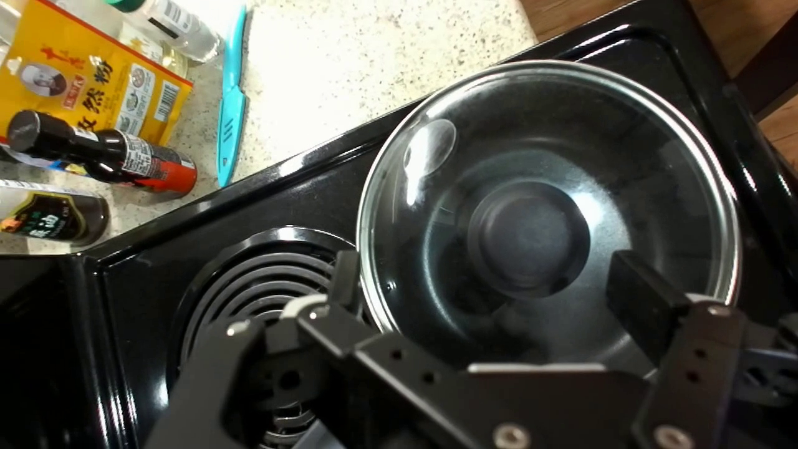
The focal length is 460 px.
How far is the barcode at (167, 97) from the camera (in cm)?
48.4
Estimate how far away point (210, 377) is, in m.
0.09
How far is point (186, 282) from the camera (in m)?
0.43
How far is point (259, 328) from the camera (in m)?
0.11
